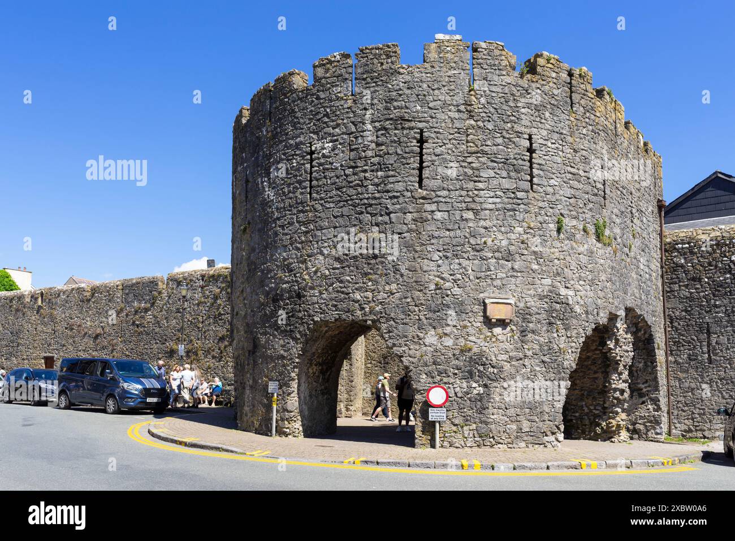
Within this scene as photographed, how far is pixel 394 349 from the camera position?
12.6 metres

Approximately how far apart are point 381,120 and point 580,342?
629 centimetres

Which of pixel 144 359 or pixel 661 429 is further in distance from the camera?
pixel 144 359

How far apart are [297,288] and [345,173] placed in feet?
8.94

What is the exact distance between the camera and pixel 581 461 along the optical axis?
35.6ft

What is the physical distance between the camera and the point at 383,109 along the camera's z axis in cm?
1336

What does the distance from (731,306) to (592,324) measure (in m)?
8.03

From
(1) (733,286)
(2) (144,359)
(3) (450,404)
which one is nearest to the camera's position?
(3) (450,404)

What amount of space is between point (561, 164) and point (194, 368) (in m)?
17.5

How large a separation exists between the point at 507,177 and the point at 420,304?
324cm

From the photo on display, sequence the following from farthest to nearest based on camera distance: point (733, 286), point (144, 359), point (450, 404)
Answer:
1. point (144, 359)
2. point (733, 286)
3. point (450, 404)

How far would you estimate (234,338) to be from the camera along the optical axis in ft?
55.7

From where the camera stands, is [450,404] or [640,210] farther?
[640,210]

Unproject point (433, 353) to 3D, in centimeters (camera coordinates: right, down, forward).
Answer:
(132, 164, 1252)

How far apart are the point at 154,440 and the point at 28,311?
26746mm

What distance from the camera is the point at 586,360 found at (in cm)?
1509

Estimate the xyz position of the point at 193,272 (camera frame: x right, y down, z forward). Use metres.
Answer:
(-7.58, 0.07, 27.55)

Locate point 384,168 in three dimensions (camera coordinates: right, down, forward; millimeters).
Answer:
(349, -2140, 13203)

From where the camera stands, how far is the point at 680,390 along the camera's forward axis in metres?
19.3

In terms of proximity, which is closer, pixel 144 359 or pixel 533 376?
pixel 533 376

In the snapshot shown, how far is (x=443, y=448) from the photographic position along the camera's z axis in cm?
1213

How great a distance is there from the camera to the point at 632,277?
15.9m
